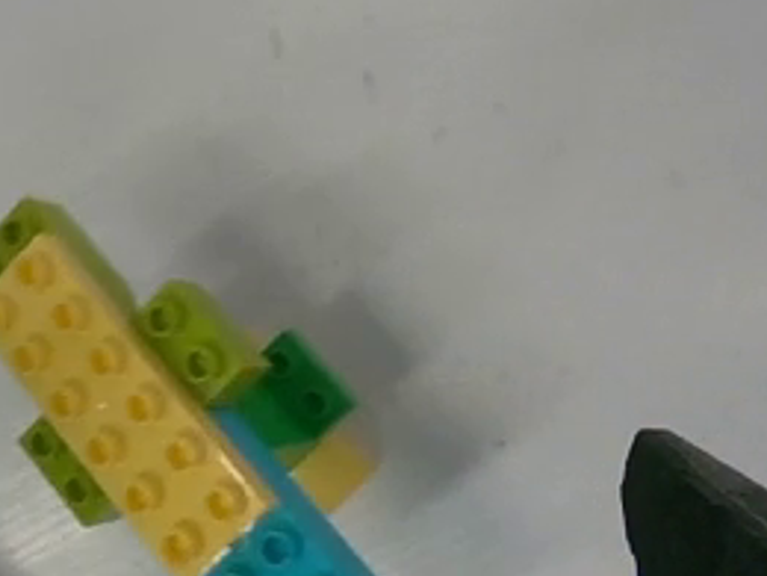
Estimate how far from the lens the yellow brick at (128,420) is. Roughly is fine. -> 30 centimeters
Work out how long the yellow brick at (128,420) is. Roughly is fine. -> 10 centimeters
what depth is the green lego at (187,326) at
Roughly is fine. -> 31 centimeters
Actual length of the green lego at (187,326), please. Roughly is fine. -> 3 centimeters
